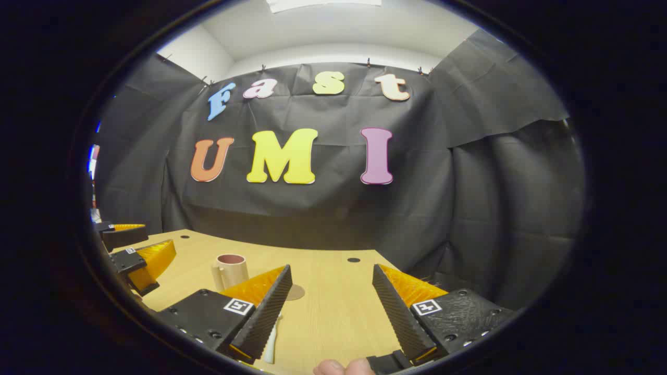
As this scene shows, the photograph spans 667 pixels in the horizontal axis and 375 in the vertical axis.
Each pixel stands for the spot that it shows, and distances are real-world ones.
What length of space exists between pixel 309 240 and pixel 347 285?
1.280 ft

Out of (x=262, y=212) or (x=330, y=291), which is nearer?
(x=330, y=291)

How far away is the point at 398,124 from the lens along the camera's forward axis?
0.769 m

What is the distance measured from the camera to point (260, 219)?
2.511 ft

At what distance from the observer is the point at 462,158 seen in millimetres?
643

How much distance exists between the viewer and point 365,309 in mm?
296

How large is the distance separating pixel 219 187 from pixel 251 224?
12.21 inches

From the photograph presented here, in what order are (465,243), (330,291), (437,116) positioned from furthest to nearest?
(437,116)
(465,243)
(330,291)

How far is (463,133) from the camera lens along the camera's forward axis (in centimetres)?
61.5

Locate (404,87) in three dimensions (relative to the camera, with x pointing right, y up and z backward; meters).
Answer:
(0.451, 0.776, -0.808)

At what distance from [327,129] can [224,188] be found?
66.0 cm

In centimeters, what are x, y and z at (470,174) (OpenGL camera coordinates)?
(64.6, 10.1, -59.8)

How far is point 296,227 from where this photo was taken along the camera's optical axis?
30.51 inches

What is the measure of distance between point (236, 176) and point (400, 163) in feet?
2.795

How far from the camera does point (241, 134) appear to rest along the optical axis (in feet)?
2.720

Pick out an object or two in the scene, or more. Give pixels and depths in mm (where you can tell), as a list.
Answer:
- wooden table [333, 307]: 308 mm
- cup [231, 271]: 288 mm
- round brown coaster [295, 292]: 369 mm
- white toothbrush [271, 338]

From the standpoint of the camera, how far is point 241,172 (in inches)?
31.12
